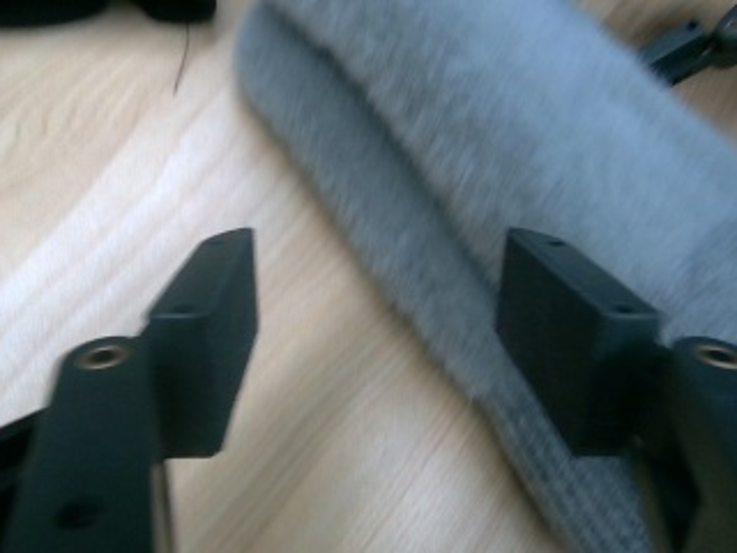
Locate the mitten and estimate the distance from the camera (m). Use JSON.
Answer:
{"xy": [593, 183], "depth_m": 0.144}

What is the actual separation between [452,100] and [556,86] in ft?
0.110

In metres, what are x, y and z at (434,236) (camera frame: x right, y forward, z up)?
(0.021, 0.160, 0.013)

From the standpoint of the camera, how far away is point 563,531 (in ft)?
0.446

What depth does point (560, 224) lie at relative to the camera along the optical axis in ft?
0.447

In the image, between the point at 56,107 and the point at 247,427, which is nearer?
the point at 247,427

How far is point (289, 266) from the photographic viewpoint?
0.162 m

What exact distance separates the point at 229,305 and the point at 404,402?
3.35 inches

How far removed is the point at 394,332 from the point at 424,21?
0.098m

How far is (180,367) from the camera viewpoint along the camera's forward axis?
7.4 cm

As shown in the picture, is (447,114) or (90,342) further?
(447,114)

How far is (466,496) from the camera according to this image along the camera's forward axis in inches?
5.83

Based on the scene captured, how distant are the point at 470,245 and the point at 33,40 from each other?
171mm

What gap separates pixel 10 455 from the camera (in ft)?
0.213

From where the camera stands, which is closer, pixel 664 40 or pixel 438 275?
pixel 438 275

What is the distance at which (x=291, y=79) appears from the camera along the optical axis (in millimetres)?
174

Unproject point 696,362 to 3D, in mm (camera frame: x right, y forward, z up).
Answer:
(46, 71, -12)

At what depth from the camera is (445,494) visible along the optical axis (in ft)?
0.482
